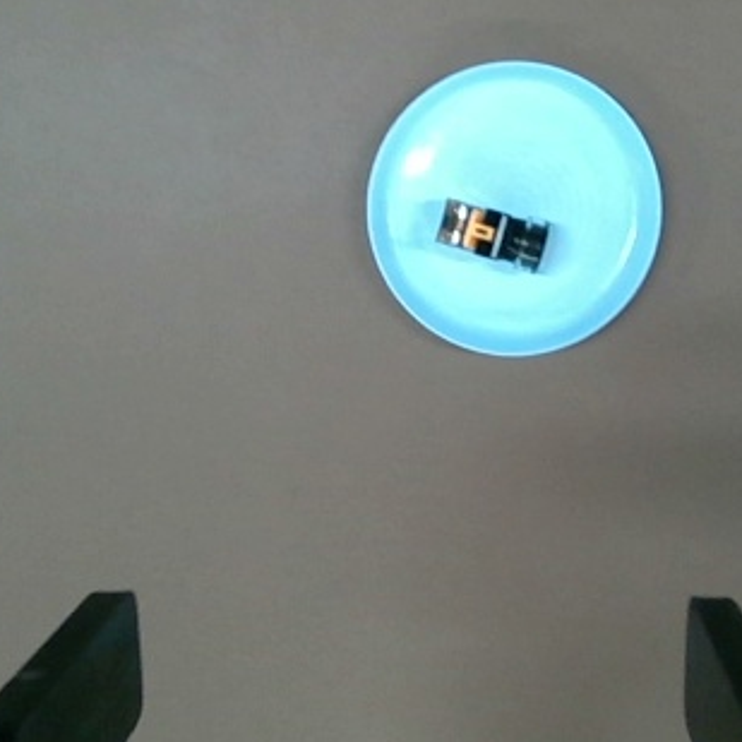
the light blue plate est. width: 19cm
